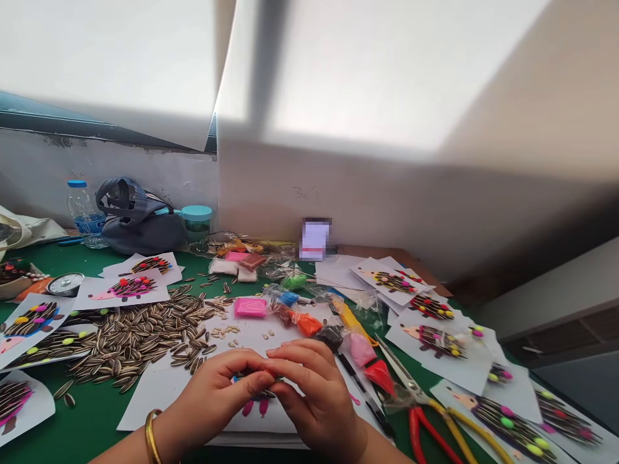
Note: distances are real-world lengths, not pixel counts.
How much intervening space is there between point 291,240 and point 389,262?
0.922ft

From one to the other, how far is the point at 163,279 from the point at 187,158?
0.371m

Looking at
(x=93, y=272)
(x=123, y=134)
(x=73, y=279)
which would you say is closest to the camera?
(x=73, y=279)

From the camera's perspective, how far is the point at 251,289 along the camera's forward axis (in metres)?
0.465

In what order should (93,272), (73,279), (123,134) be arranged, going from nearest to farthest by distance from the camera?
1. (73,279)
2. (123,134)
3. (93,272)

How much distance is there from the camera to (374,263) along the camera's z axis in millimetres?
606

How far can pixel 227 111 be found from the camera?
0.375 meters

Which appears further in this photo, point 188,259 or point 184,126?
point 188,259

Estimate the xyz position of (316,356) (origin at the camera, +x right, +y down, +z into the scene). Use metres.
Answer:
(0.006, 0.189, 0.237)

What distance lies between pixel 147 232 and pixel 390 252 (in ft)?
2.370

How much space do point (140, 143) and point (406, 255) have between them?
832 millimetres

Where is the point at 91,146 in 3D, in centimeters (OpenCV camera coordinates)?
(-47.8, -25.5, 36.4)

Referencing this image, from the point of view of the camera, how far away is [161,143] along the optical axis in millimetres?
386

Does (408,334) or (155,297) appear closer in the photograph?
(155,297)

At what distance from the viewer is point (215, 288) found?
0.436 metres

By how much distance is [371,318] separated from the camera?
0.478 metres

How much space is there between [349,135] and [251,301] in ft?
1.614

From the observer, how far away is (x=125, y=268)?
0.383 meters

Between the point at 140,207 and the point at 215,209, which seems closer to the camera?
the point at 140,207

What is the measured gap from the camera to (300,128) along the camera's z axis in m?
0.423

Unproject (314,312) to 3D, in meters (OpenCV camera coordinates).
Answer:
(0.008, 0.234, 0.458)

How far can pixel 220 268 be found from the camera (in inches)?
18.47

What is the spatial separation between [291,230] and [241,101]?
16.41 inches
